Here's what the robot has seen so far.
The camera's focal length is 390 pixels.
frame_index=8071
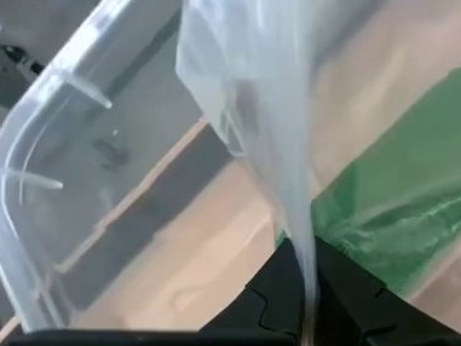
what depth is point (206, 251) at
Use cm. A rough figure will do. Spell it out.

twenty-six centimetres

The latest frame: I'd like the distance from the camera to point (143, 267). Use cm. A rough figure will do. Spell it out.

twenty-seven centimetres

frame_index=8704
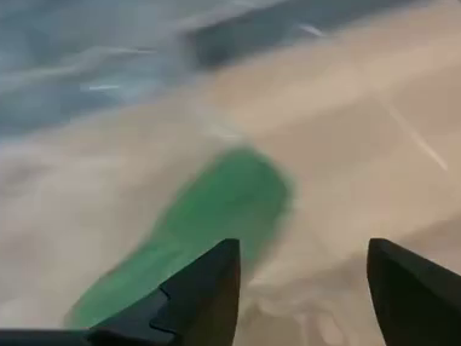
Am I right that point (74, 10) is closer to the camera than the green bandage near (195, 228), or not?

no

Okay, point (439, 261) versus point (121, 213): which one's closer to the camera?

point (439, 261)

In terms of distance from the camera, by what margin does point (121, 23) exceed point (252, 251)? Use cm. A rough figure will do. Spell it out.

eight centimetres

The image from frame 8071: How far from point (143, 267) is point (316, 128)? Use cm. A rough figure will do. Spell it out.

fifteen centimetres

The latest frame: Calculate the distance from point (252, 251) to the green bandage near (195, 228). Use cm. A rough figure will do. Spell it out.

three centimetres

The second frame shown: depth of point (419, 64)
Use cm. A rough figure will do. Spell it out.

twenty-four centimetres

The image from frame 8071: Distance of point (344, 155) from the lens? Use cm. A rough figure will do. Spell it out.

twenty-three centimetres

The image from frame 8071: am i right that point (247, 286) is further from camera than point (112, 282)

no

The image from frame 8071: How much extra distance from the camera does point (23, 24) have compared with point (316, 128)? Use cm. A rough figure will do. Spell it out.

two hundred eleven centimetres

